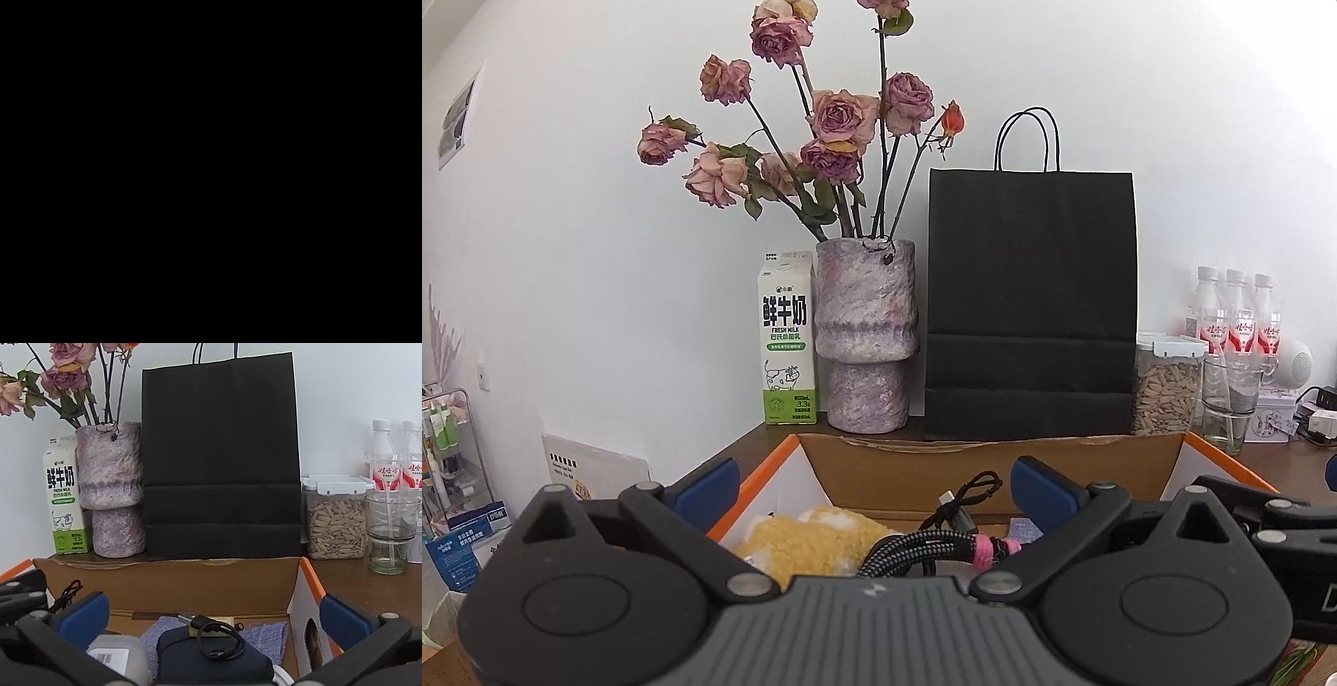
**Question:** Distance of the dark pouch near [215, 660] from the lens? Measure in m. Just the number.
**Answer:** 0.18

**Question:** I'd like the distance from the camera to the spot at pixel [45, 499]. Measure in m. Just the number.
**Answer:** 0.72

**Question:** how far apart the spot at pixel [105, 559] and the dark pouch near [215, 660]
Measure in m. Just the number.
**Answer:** 0.44

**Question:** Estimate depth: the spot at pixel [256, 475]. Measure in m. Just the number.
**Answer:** 0.49

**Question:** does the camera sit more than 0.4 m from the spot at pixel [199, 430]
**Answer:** Yes.

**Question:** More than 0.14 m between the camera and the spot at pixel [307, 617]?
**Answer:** Yes.

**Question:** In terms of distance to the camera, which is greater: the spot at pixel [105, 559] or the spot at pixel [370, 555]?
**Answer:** spot at pixel [105, 559]

